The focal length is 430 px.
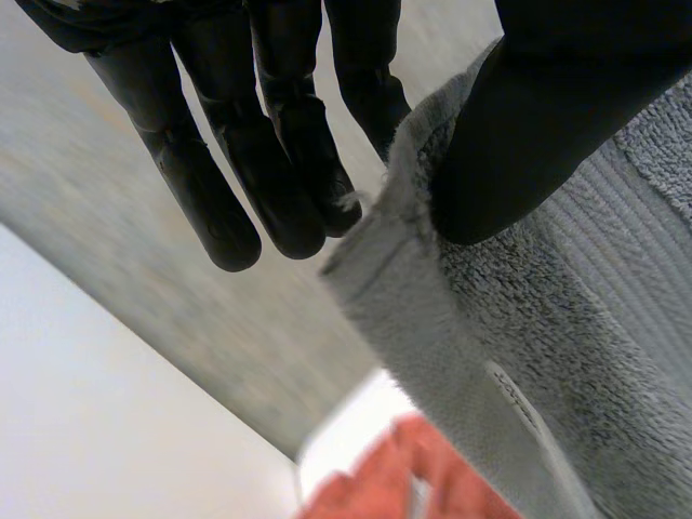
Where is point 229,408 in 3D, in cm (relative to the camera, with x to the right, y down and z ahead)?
(-21.1, 26.1, 76.1)

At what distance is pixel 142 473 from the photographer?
535 mm

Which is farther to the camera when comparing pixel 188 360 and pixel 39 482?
pixel 188 360

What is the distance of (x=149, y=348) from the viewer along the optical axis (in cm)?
71.1

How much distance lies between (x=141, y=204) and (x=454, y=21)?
56.6 cm

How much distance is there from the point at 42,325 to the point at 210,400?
28.3 cm

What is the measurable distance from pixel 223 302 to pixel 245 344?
86mm

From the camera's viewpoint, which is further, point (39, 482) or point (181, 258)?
point (181, 258)

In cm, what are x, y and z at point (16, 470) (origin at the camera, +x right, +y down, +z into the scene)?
(-33.9, 21.4, 43.3)

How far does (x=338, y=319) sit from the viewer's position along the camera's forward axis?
0.756 meters

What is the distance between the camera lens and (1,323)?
1.741 ft

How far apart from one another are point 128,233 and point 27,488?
369 millimetres

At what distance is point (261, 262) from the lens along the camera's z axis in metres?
0.714

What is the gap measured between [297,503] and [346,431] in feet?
0.470

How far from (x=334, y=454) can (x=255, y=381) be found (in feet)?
0.617

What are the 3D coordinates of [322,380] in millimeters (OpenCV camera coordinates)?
(-44, 214, 776)

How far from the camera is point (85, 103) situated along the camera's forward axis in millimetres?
622

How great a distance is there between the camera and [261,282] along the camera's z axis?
72.1 cm

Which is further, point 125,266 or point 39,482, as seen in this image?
point 125,266

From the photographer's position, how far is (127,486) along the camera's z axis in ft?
1.664

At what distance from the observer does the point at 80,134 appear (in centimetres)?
63.0
